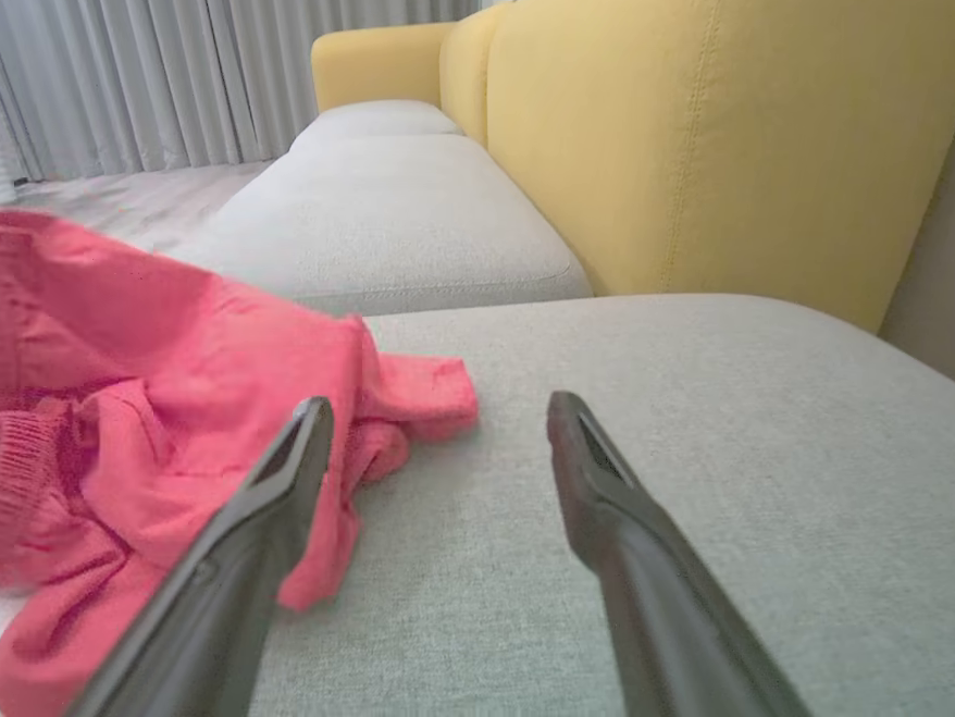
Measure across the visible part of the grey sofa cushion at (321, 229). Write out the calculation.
Real size ≈ 47.4 cm
Endpoints: (194, 240), (537, 212)
Size in pixels = √((537 - 194)² + (240 - 212)²) = 344 px
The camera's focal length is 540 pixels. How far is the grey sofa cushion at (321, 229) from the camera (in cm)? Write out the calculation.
Distance = focal length × real size / size in pixels = 540 × 47.4 / 344 = 74.4 cm
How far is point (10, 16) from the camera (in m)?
2.972
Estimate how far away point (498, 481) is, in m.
0.246
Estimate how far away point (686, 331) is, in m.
0.377
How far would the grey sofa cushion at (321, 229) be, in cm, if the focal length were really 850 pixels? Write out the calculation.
Distance = focal length × real size / size in pixels = 850 × 47.4 / 344 = 117.1 cm
